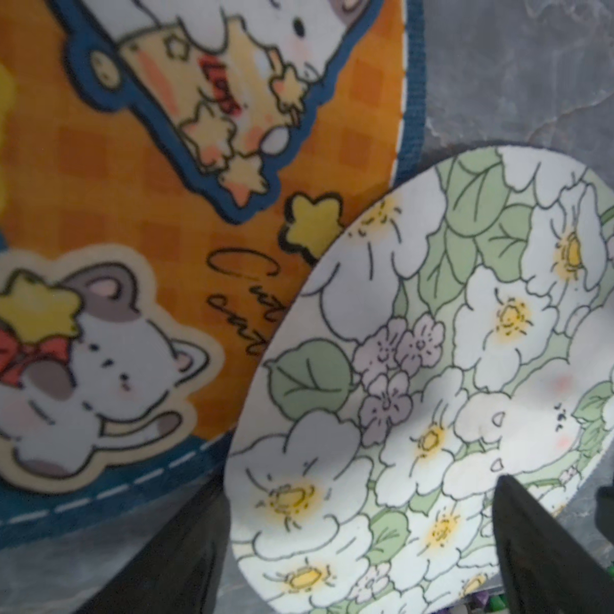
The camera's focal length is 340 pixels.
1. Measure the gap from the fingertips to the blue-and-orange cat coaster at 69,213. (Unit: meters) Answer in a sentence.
The gap from the gripper tips to the blue-and-orange cat coaster at 69,213 is around 0.090 meters.
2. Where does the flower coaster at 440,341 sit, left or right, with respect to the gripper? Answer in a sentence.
The side of the gripper that the flower coaster at 440,341 is on is the right.
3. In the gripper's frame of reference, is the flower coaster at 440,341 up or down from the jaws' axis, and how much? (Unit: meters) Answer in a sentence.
The up/down move of the end effector in its own frame that lines it up with the flower coaster at 440,341 is 0.031 meters up.
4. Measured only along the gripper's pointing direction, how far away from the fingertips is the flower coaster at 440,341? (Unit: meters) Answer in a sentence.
Along where the gripper points, the separation between its tips and the flower coaster at 440,341 is 0.027 meters.
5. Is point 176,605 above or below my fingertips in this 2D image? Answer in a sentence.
Point 176,605 appears below the fingertips in the 2D image.
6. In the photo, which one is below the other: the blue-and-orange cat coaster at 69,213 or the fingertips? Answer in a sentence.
The fingertips appear below the blue-and-orange cat coaster at 69,213 in the photo.
